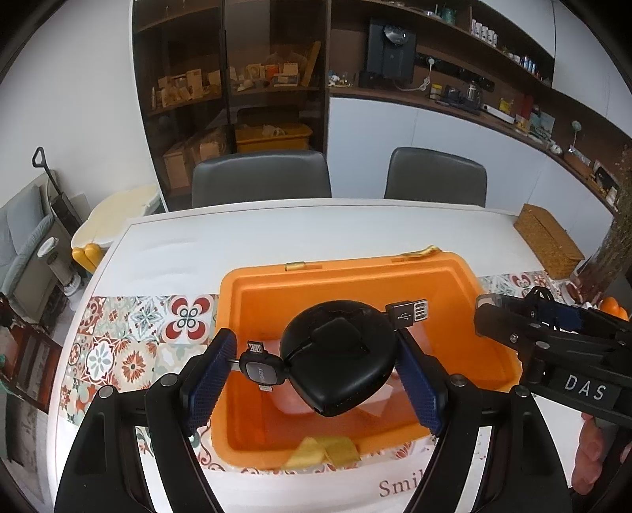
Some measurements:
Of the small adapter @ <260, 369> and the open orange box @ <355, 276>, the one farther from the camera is the open orange box.
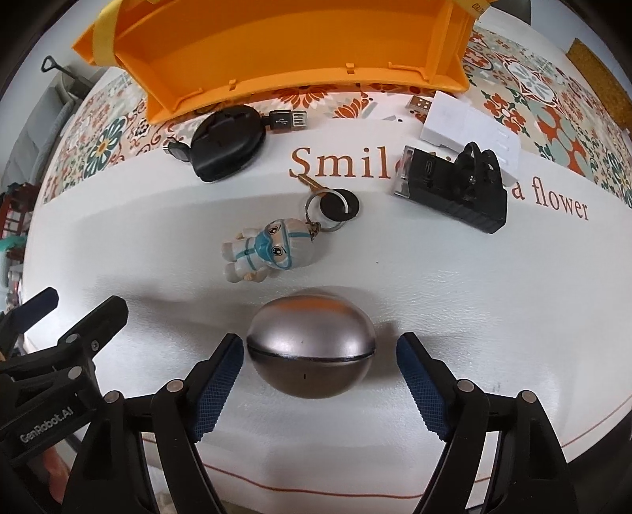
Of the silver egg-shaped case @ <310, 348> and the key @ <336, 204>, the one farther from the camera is the key.
